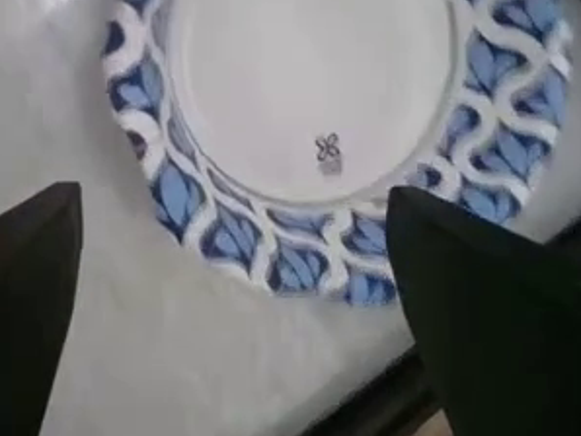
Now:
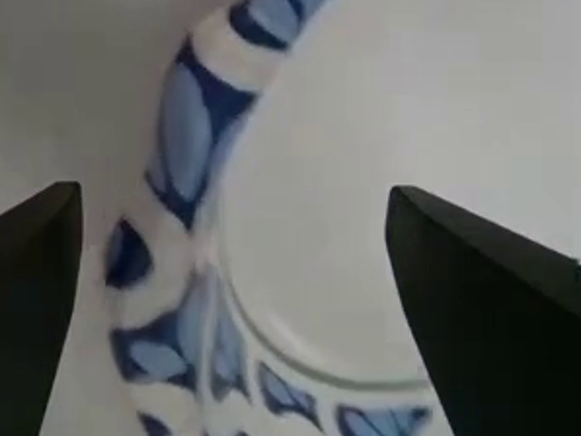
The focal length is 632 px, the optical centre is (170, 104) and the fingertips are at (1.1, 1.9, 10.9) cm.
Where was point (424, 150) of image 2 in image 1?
[295, 60]
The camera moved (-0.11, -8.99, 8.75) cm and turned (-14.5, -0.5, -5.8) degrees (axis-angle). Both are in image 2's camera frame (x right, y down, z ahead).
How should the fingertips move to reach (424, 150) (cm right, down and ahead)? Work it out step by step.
Match in image 1: (295, 60)
Lens distortion: small
Without the rotation = (295, 60) rotated by (14.5, 0.5, 5.8) degrees = (319, -93)
Disparity in y = -93 - 150 = -243 px
Pixels from centre = -93 - 104 = -197 px
Depth = (focal length · move down - pixels from centre · move ahead) / disparity = (632 · (-8.99) - (-197) · 8.75) / (-243) = (-5681.68 - (-1723.75)) / (-243) = -3957.93 / (-243) = 16.3 cm
Right of the camera = (x - centre x) · depth / focal length = (424 - 170) · 16.3 / 632 = 6.6 cm
Down from the camera = (y - centre y) · depth / focal length = (150 - 104) · 16.3 / 632 = 1.2 cm
Offset = (right, down, depth) - fingertips = (6.6, 1.2, 16.3) - (1.1, 1.9, 10.9) = (5.5, -0.7, 5.4) cm
Between the fingers? no
